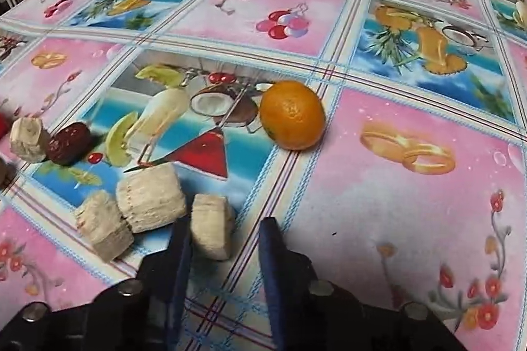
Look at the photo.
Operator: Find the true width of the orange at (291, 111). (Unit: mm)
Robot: 28
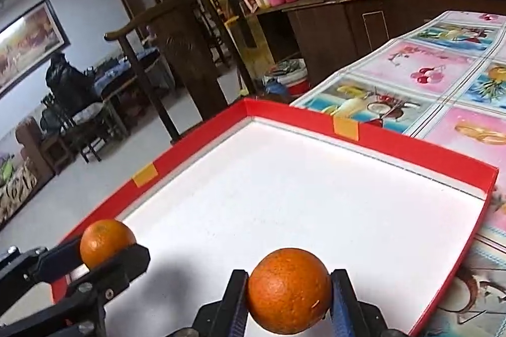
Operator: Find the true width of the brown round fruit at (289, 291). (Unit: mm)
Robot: 30
